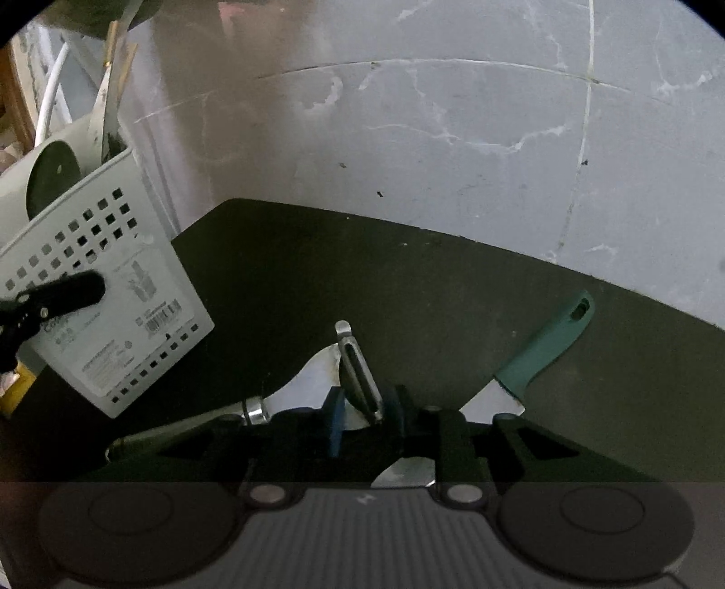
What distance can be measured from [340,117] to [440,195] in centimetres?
11.1

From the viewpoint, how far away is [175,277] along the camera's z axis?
0.578ft

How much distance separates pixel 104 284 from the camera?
0.138 metres

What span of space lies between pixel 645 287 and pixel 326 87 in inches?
12.38

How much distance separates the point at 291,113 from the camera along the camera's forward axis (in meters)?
0.277

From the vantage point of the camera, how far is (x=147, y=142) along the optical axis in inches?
16.91

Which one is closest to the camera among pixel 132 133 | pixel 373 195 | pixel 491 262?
pixel 491 262

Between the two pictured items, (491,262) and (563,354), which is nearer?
(563,354)

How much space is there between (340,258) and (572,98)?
0.705 feet

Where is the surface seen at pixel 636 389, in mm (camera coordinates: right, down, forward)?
(167, 45, 155)

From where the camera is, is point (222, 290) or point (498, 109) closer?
point (498, 109)

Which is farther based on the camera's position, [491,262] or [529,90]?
[491,262]

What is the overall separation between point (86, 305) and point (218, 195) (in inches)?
13.81

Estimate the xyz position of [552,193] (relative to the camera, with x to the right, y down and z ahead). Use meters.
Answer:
(0.138, -0.090, 0.208)

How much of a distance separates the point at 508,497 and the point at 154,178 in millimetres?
669

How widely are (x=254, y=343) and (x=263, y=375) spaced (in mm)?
28

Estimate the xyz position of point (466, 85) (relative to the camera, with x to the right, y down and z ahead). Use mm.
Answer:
(71, -160, 186)

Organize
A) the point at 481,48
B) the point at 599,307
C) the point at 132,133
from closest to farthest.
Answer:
the point at 481,48, the point at 599,307, the point at 132,133

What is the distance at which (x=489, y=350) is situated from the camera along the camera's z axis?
0.644ft

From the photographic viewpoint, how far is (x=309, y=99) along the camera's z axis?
0.845 feet

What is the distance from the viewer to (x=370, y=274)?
25.5cm

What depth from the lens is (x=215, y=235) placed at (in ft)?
1.060

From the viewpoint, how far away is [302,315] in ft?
0.753
